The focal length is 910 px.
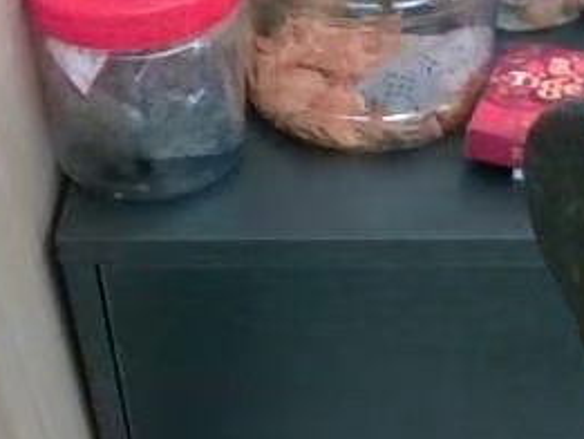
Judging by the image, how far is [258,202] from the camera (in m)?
0.409

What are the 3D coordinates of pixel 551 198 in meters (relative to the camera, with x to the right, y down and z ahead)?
(0.027, -0.002, 0.101)

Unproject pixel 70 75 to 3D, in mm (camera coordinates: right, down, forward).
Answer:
(-91, -60, 363)

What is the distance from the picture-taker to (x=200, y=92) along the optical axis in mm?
391

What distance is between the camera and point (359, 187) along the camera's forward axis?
41.8cm

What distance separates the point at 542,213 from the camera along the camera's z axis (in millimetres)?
103

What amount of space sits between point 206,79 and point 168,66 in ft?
0.079

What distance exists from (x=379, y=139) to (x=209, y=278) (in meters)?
0.106

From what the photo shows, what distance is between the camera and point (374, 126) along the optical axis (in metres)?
0.431

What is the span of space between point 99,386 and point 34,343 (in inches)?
2.33

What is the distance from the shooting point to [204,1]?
1.197 feet

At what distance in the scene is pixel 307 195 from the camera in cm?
41.2

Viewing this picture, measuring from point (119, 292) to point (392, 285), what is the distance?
120mm

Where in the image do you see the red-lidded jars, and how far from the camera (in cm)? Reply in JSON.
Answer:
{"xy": [137, 63], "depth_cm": 36.4}

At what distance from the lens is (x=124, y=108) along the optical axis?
37.6cm
